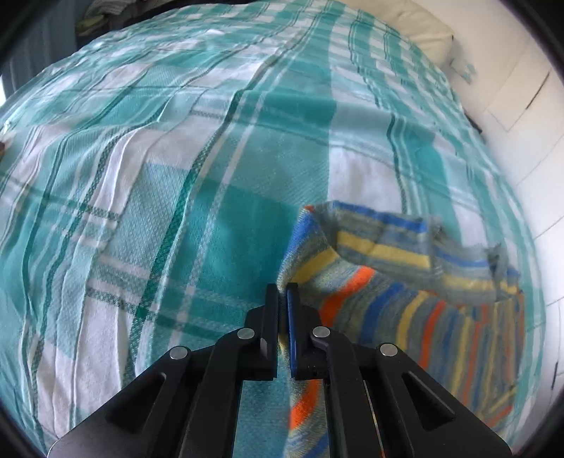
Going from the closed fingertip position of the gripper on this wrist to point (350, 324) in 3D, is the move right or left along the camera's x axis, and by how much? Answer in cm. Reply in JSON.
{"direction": "right", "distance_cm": 4.0}

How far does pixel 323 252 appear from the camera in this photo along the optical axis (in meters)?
0.127

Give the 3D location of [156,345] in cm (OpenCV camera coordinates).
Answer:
(-6.2, 5.7, 8.6)

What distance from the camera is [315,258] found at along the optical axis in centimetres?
12.3

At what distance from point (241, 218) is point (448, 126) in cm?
64.2

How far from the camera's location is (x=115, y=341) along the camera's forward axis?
8.0 cm

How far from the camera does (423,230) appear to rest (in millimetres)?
159

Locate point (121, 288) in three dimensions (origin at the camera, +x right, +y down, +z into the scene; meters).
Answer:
(-0.086, 0.030, 0.094)

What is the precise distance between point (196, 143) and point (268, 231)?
88mm

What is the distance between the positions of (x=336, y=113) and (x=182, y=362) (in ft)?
0.805

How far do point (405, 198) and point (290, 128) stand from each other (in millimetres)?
125

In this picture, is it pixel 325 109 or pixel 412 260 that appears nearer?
pixel 412 260

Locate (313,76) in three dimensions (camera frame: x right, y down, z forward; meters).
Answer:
(0.053, -0.240, 0.267)

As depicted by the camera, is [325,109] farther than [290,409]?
Yes

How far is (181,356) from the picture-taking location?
0.200 ft

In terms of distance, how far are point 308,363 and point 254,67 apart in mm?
328

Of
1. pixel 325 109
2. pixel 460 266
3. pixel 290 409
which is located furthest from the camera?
pixel 325 109

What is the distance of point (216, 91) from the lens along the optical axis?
0.606 feet

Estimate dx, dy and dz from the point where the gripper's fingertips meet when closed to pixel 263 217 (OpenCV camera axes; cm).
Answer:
(-0.9, -4.5, 0.3)

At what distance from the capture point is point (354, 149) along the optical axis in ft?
0.627

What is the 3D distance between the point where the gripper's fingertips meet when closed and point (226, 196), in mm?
67

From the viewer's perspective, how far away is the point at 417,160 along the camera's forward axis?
0.215 metres

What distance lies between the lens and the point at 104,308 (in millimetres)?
86

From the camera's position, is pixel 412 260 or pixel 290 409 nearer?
pixel 290 409

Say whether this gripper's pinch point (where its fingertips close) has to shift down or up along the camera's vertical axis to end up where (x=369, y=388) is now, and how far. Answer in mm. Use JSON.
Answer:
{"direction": "down", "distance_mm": 21}

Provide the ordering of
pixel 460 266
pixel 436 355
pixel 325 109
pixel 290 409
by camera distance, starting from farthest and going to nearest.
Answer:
pixel 325 109 → pixel 460 266 → pixel 436 355 → pixel 290 409

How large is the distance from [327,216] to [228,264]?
0.071 meters
